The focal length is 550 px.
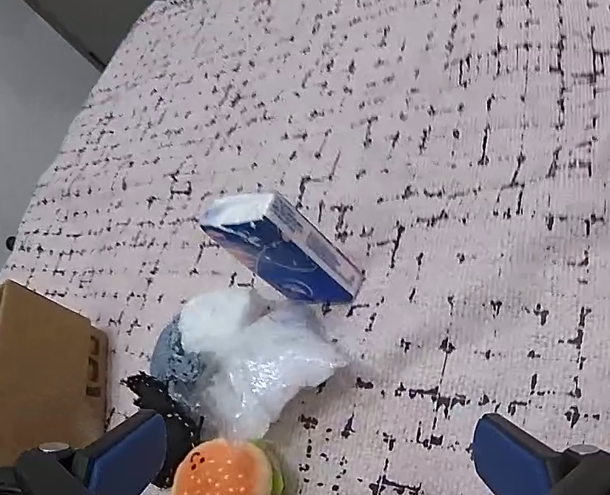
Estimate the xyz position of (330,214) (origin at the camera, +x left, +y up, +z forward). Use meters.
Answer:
(-0.015, 0.019, 0.324)

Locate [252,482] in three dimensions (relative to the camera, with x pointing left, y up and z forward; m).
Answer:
(0.024, -0.103, 0.229)

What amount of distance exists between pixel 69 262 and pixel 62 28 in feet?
4.569

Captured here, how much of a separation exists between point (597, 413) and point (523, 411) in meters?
0.032

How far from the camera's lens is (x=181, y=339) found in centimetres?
30.2

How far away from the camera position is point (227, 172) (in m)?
0.412

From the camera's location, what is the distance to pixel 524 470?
0.322 ft

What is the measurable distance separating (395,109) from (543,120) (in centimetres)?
9.9

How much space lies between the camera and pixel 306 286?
0.279 meters

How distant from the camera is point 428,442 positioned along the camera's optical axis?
0.730ft

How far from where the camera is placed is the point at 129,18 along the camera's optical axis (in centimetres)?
146.1

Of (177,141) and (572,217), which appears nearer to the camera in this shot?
(572,217)

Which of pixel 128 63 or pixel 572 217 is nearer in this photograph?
pixel 572 217

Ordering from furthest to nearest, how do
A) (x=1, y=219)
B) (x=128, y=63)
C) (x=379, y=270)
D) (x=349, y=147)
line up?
(x=1, y=219) > (x=128, y=63) > (x=349, y=147) > (x=379, y=270)

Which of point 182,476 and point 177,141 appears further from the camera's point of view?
point 177,141

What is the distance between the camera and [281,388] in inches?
9.28

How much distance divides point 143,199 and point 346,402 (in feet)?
0.923

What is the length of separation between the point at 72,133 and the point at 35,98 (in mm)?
1092

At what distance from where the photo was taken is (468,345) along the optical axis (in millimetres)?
233

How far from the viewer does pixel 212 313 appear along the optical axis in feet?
0.983

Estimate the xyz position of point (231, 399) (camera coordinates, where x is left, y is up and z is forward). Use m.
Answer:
(0.035, -0.071, 0.253)

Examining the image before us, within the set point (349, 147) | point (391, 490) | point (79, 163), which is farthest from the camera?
point (79, 163)

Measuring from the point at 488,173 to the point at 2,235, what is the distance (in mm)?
1514
